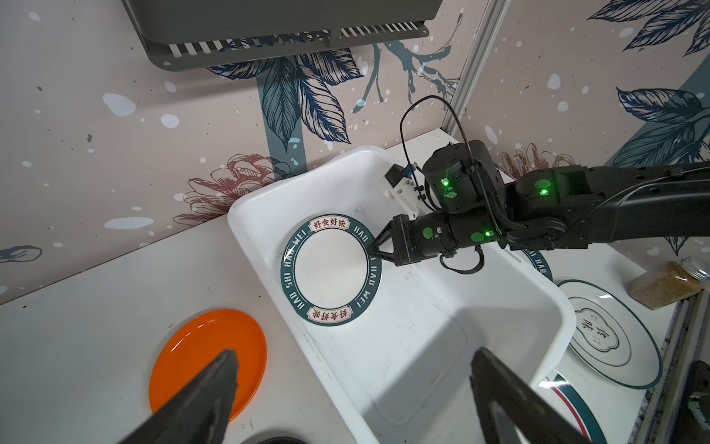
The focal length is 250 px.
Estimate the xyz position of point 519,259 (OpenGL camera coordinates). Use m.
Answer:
(0.249, -0.060, -0.374)

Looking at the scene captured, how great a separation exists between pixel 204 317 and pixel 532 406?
17.52 inches

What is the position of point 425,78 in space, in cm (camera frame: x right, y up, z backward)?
(20.5, 36.7, -71.4)

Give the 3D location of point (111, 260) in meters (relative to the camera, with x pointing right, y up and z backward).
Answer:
(-0.445, -0.076, -0.460)

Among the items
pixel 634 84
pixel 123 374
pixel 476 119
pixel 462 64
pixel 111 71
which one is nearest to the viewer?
pixel 111 71

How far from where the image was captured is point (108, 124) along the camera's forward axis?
36.2 cm

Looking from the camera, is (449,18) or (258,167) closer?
(258,167)

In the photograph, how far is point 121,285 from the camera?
43.1 cm

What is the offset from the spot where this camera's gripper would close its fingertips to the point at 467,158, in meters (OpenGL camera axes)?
(0.126, 0.110, -0.179)

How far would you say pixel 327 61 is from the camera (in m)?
0.512

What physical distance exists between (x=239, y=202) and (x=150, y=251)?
0.246m

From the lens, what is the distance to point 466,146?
0.288 m

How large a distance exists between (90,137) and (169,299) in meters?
0.255

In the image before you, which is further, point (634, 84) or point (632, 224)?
point (634, 84)

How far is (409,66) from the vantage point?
0.651 metres

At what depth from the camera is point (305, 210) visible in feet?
1.605

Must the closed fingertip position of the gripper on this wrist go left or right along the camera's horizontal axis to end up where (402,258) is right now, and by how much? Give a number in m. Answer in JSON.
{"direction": "right", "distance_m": 0.070}

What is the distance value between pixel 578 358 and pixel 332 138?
64.7cm

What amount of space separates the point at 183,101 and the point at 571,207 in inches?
21.14

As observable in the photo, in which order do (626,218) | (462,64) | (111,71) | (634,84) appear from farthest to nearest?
(462,64) > (634,84) > (111,71) > (626,218)

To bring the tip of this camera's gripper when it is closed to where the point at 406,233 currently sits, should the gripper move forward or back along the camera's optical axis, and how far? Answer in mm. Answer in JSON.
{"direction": "forward", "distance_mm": 265}

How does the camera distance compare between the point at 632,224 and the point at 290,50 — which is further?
the point at 290,50

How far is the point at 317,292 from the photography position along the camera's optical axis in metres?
0.448

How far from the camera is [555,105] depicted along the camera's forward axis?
64.3 centimetres

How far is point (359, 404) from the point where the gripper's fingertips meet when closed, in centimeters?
33.6

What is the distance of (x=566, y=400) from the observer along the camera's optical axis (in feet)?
1.262
